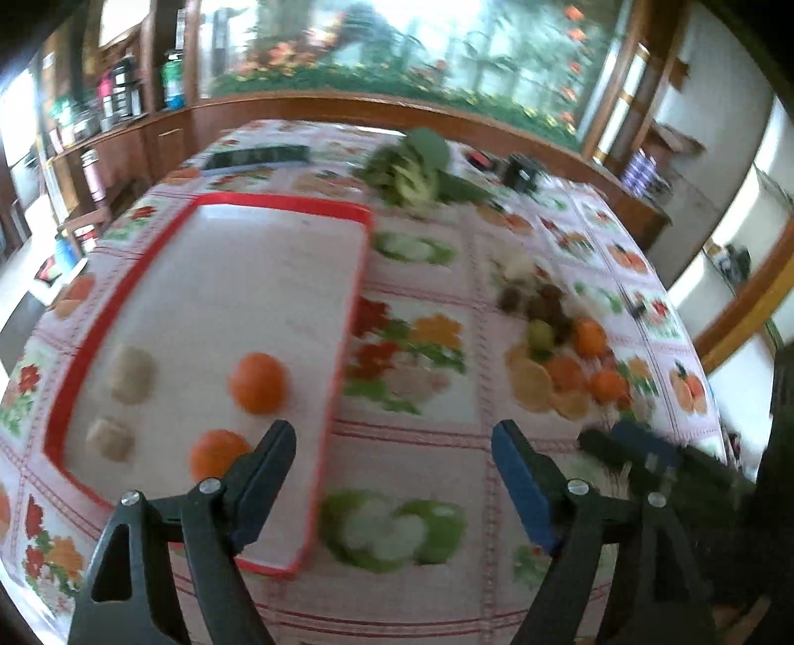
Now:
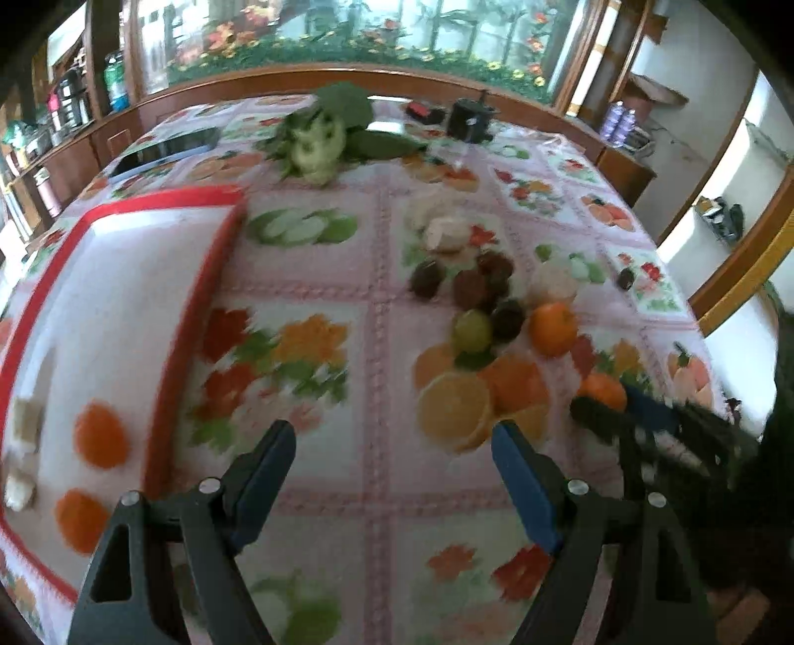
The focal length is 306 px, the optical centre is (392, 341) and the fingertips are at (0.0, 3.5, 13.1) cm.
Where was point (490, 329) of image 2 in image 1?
[553, 335]
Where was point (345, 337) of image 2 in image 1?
[459, 331]
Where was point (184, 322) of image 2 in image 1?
[351, 304]
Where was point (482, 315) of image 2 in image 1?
[548, 325]
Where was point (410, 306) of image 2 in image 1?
[498, 315]
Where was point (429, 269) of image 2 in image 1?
[512, 293]
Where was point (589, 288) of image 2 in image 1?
[612, 316]
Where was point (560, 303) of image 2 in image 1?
[592, 324]
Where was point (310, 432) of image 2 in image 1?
[443, 392]
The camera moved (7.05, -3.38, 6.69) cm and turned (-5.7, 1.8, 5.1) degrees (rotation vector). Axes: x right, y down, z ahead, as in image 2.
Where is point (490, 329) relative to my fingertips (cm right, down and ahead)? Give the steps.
Match in image 1: (553, 335)
Lens distortion: too large to triangulate
Estimated depth ≈ 17.0 cm
Right of the camera ≈ 5.6 cm
Down from the camera ≈ -0.7 cm
From the fingertips = (right, down, depth) − fingertips = (5.6, -0.7, 17.0) − (0.0, 3.5, 13.1) = (5.6, -4.2, 3.9) cm
Between the fingers? no
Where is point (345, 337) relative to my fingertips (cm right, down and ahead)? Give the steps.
Match in image 1: (459, 331)
Lens distortion: small
With the camera's turn undone = (459, 331) rotated by (5.7, -1.8, -5.1) degrees = (447, 295)
Disparity in x = 447 − 345 = 102 px
Pixels from centre = 447 − 392 = 55 px
Depth = (focal length × move right − pixels from centre × move ahead) / disparity = (306 × 7.05 − 55 × 6.69) / 102 = (2157.3 − 367.95) / 102 = 1789.35 / 102 = 17.5 cm
Right of the camera = (x − centre x) × depth / focal length = (345 − 392) × 17.5 / 306 = -2.7 cm
Down from the camera = (y − centre y) × depth / focal length = (337 − 341) × 17.5 / 306 = -0.2 cm
From the fingertips = (right, down, depth) − fingertips = (-2.7, -0.2, 17.5) − (0.0, 3.5, 13.1) = (-2.7, -3.7, 4.4) cm
Between the fingers? no
